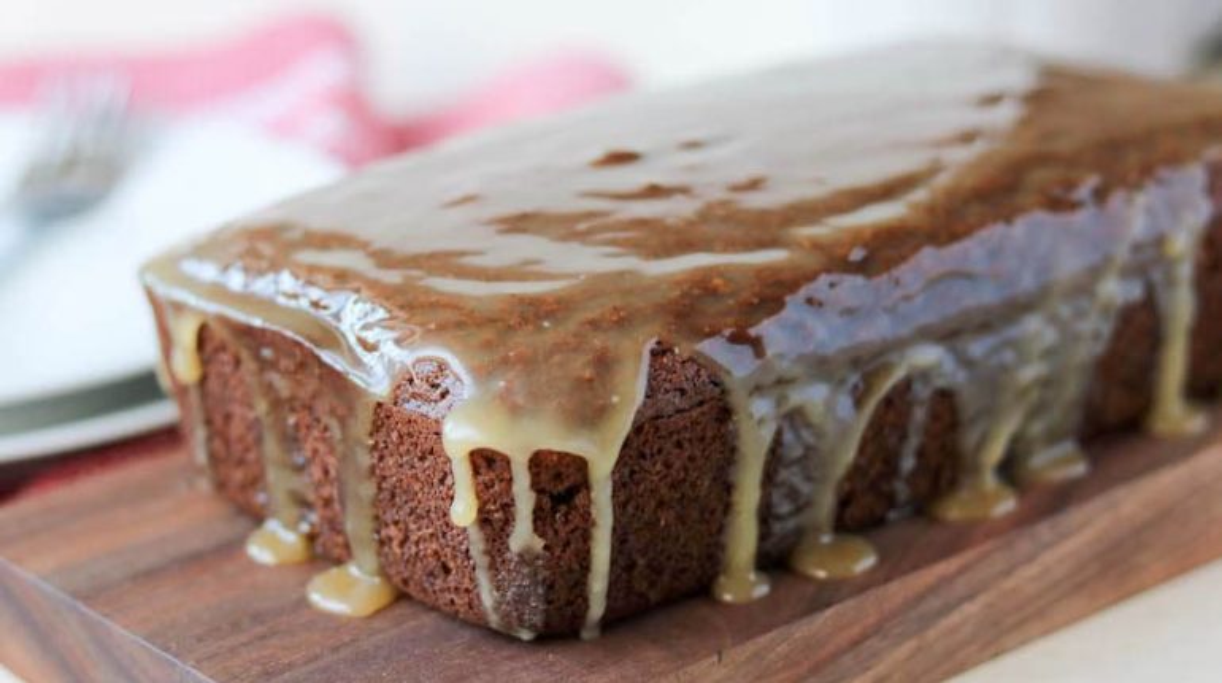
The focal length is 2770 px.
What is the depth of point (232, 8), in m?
1.27
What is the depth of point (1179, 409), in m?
0.80
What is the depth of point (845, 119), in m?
0.79
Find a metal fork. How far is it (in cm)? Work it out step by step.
Location: (75, 150)
Opposite edges: (37, 227), (110, 77)
Size in the image = √((110 - 37)² + (227 - 77)²) = 167 px
Physical size ≈ 6.0 cm
Depth = focal length · physical size / size in the image = 2770 · 6.0 / 167 = 99.5 cm
